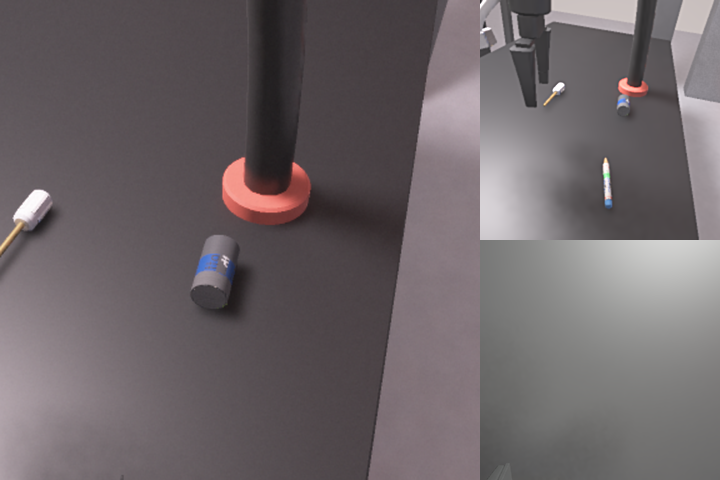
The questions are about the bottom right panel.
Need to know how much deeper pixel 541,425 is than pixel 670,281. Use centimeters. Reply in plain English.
Looks like 3.6 cm.
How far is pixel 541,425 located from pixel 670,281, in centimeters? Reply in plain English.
Looks like 16.8 cm.
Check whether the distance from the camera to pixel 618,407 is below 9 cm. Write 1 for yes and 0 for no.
0
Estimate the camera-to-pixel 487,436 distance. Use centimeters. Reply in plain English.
22.3 cm or so.
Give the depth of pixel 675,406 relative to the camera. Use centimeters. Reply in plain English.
I'd estimate 22.0 cm.
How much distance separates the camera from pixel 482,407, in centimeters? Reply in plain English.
The camera is 21.3 cm from pixel 482,407.
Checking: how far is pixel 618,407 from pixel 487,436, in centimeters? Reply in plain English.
Roughly 12.8 cm.
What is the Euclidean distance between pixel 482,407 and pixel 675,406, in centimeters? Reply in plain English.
That's roughly 17.6 cm.
